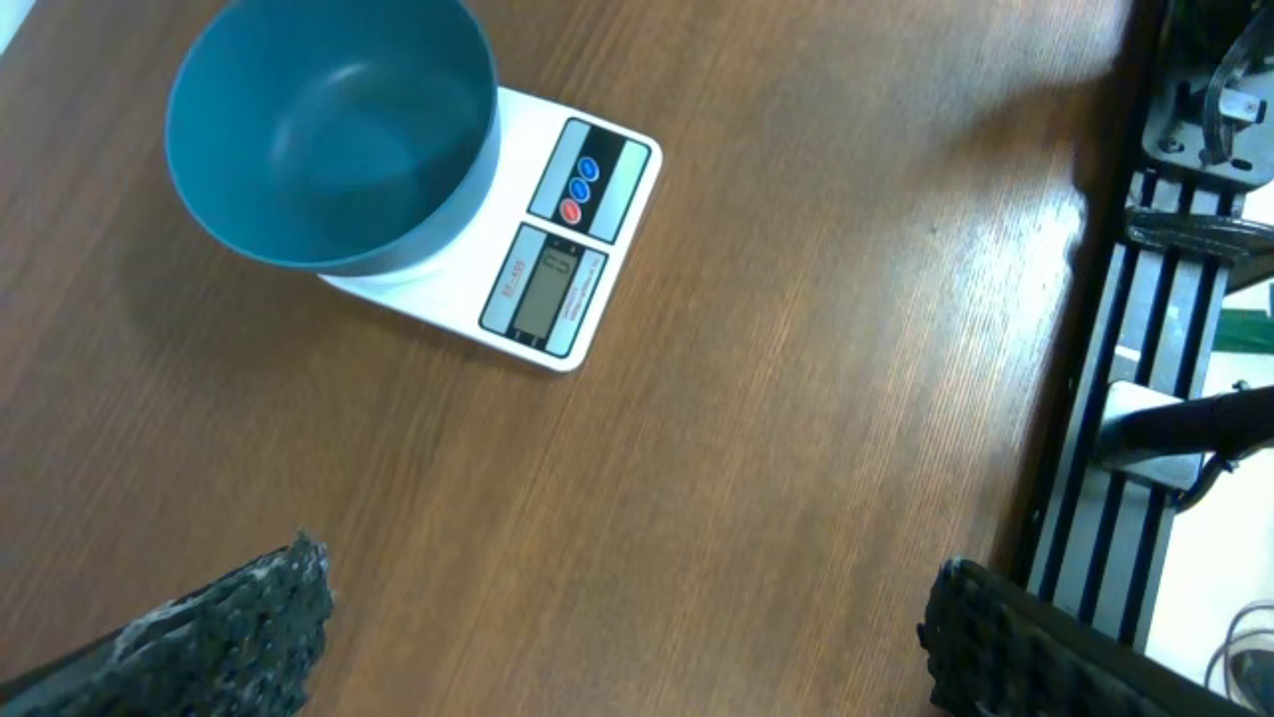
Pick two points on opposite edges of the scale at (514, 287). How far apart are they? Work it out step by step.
Physical size ≈ 15.3 cm
Edge pixels: (450, 330), (539, 99)
Apparent size = √((539 − 450)² + (330 − 99)²) = 248 px
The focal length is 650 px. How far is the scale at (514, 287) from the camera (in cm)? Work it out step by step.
Depth = focal length × physical size ÷ apparent size = 650 × 15.3 ÷ 248 = 40.1 cm
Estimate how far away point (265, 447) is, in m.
0.39
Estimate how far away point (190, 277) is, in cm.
41.3
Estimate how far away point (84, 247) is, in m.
0.42
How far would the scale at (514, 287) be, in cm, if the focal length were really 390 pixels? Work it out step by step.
Depth = focal length × physical size ÷ apparent size = 390 × 15.3 ÷ 248 = 24.1 cm
